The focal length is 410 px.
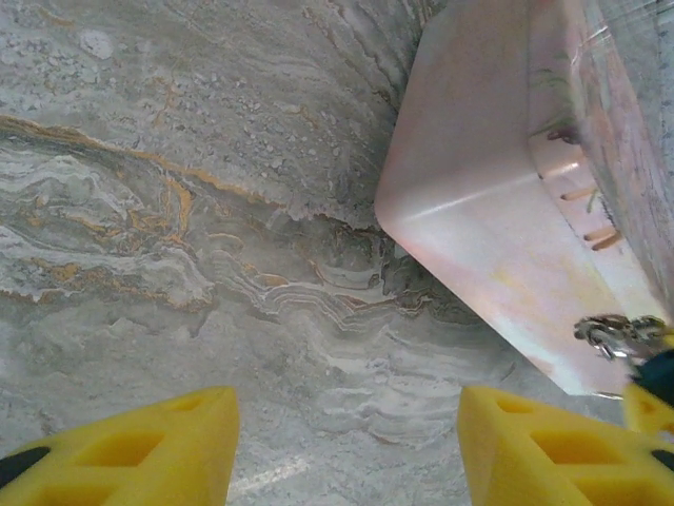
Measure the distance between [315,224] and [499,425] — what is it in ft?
0.50

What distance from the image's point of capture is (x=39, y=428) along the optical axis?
0.447 feet

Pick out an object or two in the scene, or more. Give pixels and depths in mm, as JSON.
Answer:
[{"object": "marble table", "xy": [158, 211], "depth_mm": 163}]

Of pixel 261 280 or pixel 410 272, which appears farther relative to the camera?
pixel 410 272

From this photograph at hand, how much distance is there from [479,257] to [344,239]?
72mm

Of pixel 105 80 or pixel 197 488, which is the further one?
pixel 105 80

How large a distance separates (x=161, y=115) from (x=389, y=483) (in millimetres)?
223

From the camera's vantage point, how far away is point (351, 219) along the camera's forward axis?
8.88 inches

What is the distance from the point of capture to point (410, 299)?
0.25 metres

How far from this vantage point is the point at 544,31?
0.531 feet

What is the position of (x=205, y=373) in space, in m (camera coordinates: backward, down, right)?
(-0.172, 0.050, -0.057)

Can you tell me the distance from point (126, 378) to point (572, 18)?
0.736 ft

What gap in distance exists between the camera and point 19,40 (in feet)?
0.45

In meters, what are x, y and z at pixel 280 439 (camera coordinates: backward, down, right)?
(-0.192, 0.087, -0.029)

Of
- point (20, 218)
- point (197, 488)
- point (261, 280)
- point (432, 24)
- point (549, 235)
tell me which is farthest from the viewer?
point (432, 24)

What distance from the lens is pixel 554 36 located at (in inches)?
6.14

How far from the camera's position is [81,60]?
0.486 feet

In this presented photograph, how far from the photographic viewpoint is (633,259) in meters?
0.16
